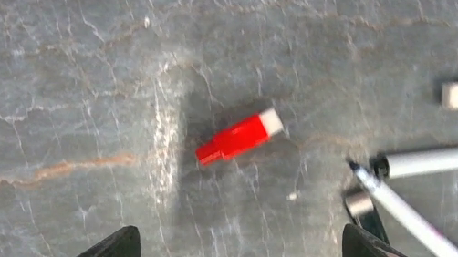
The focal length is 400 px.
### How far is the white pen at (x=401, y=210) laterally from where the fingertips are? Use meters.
0.078 m right, approximately.

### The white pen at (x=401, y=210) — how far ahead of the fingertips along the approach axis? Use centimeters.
Close to 3.2 cm.

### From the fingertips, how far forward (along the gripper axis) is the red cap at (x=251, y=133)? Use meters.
0.051 m in the pointing direction.

